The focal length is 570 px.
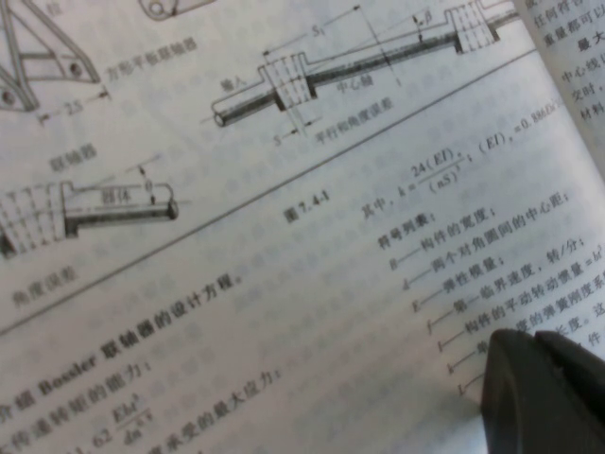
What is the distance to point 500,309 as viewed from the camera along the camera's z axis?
12.6cm

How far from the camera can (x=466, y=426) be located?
0.12 metres

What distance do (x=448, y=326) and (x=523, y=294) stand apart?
0.79 inches

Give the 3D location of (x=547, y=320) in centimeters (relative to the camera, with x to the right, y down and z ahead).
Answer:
(5.6, 1.9, 13.1)

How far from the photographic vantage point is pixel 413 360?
0.390 ft

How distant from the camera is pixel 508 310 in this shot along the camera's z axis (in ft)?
0.42

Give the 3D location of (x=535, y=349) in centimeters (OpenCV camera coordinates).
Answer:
(4.2, 2.0, 10.2)

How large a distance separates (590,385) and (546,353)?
0.01 m

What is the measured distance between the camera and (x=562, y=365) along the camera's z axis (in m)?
0.10

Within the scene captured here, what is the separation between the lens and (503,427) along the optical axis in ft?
0.33

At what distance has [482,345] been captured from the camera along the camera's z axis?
0.12m

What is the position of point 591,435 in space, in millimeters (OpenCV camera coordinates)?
(38, 26, 75)

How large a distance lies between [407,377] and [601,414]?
0.04m

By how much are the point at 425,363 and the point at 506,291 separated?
2.5cm

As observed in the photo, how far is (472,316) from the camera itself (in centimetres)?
12.4

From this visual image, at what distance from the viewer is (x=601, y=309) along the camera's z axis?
5.31 inches
